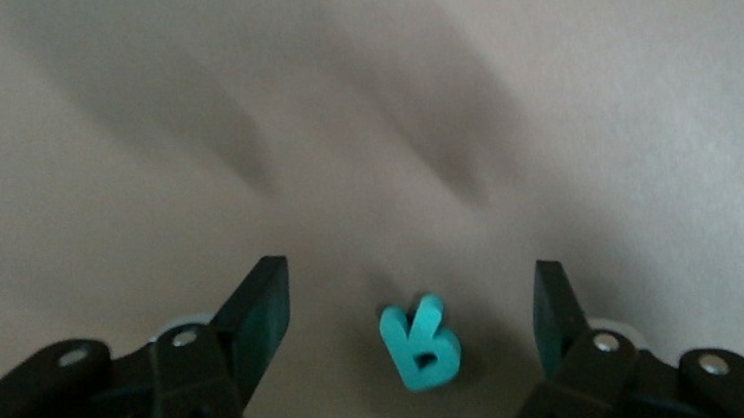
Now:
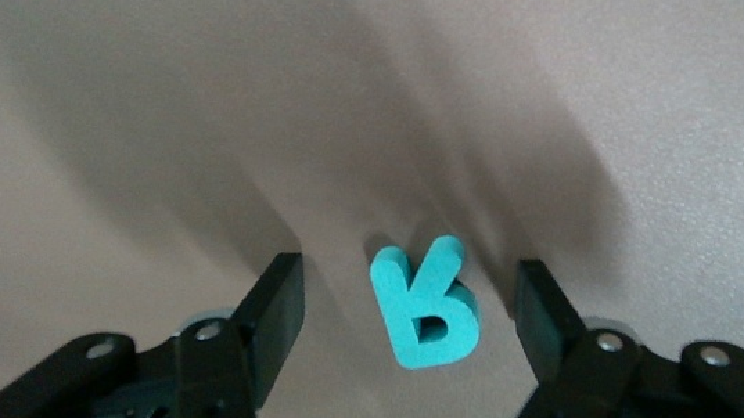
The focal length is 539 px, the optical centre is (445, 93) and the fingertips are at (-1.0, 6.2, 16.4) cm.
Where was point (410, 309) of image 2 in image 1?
[410, 349]
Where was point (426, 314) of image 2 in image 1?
[421, 352]
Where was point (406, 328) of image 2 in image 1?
[409, 363]
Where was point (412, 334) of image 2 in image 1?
[413, 365]
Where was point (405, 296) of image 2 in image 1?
[405, 342]
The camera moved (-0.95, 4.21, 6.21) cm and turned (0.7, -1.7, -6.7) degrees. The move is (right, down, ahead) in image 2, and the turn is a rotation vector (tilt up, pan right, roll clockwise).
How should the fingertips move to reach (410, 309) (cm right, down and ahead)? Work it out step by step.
Match in image 1: (410, 349)
Lens distortion: small
Without the rotation = (410, 349) rotated by (-0.7, 1.7, 6.7) degrees = (396, 352)
Disparity in y = 352 - 309 = 43 px
Pixels from centre = 352 - 93 = 259 px
Depth = (focal length * move down - pixels from centre * move ahead) / disparity = (539 * 4.21 - 259 * 6.21) / 43 = (2269.19 - 1608.39) / 43 = 660.8 / 43 = 15.4 cm
Right of the camera = (x - centre x) * depth / focal length = (410 - 445) * 15.4 / 539 = -1.0 cm
Down from the camera = (y - centre y) * depth / focal length = (309 - 93) * 15.4 / 539 = 6.2 cm
From the fingertips = (right, down, depth) - fingertips = (-1.0, 6.2, 15.4) - (-1.0, 6.2, 16.4) = (0.0, 0.0, -1.0) cm
Between the fingers? yes
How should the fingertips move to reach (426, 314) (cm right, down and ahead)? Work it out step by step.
Match in image 1: (421, 352)
Lens distortion: small
Without the rotation = (421, 352) rotated by (-0.7, 1.7, 6.7) degrees = (406, 356)
Disparity in y = 356 - 314 = 42 px
Pixels from centre = 356 - 93 = 263 px
Depth = (focal length * move down - pixels from centre * move ahead) / disparity = (539 * 4.21 - 263 * 6.21) / 42 = (2269.19 - 1633.23) / 42 = 635.96 / 42 = 15.1 cm
Right of the camera = (x - centre x) * depth / focal length = (426 - 445) * 15.1 / 539 = -0.5 cm
Down from the camera = (y - centre y) * depth / focal length = (314 - 93) * 15.1 / 539 = 6.2 cm
From the fingertips = (right, down, depth) - fingertips = (-0.5, 6.2, 15.1) - (-1.0, 6.2, 16.4) = (0.5, 0.0, -1.3) cm
Between the fingers? yes
